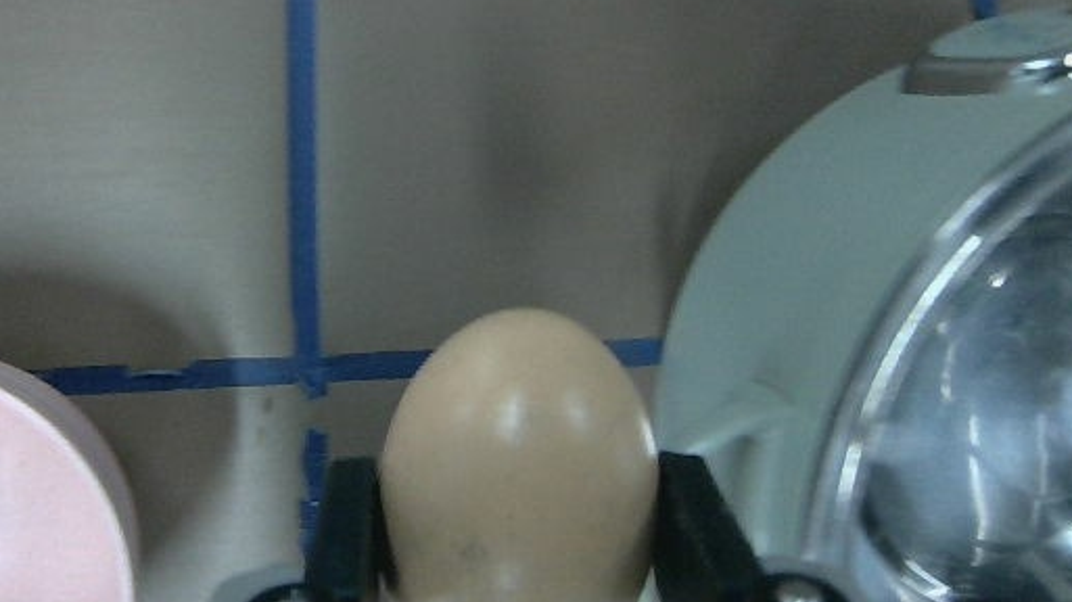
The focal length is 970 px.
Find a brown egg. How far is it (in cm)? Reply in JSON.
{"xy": [519, 458], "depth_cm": 13.9}
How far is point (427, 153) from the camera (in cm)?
33.5
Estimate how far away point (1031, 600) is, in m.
0.28
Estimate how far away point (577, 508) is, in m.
0.14
